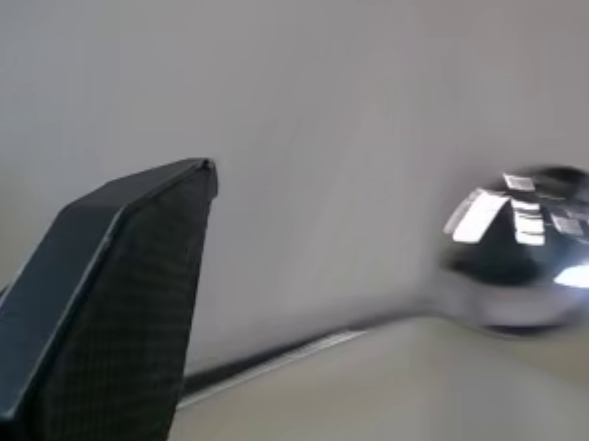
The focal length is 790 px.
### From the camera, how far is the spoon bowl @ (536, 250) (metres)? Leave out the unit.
0.194

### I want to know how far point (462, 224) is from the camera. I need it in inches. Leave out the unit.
7.9

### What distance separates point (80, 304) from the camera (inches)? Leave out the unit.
2.6

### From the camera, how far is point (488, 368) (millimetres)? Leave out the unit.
183

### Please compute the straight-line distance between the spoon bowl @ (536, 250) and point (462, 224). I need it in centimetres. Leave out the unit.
2.0

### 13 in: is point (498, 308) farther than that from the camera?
no

